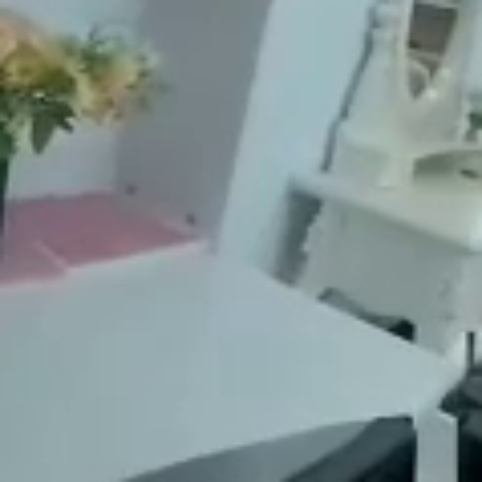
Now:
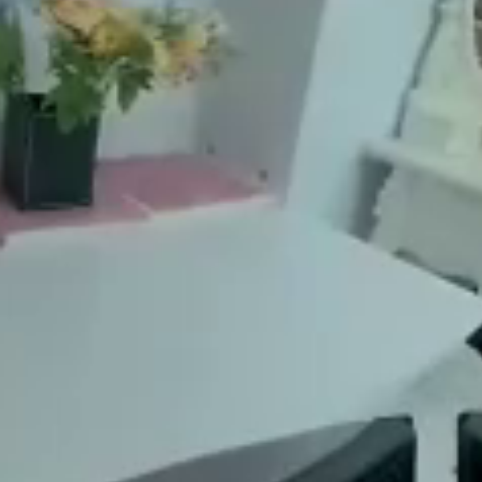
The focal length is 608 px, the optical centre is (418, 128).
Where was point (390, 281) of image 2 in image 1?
[323, 329]
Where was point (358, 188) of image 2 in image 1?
[285, 226]
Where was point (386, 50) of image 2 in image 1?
[317, 79]
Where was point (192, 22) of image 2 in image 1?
[120, 53]
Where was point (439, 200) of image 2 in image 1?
[369, 237]
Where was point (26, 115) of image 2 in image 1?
out of view
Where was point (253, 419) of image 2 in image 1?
out of view
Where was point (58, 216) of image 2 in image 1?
out of view
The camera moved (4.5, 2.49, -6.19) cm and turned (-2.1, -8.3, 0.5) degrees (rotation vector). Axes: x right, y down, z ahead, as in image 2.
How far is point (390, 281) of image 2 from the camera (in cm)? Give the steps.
Same point in image 1: (323, 329)
Lens distortion: too large to triangulate
Depth ≈ 74.0 cm
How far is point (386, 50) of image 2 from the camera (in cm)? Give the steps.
Same point in image 1: (317, 79)
Lens distortion: small
Without the rotation = (317, 79) rotated by (2.1, 8.3, -0.5) degrees = (405, 58)
Parallax in x = 405 − 386 = 19 px
Pixels from centre = 405 − 418 = -13 px
Depth = (focal length × move right − pixels from centre × move ahead) ÷ parallax = (608 × 4.5 − (-13) × (-6.19)) ÷ 19 = (2736 − 80.47) ÷ 19 = 2655.53 ÷ 19 = 139.8 cm
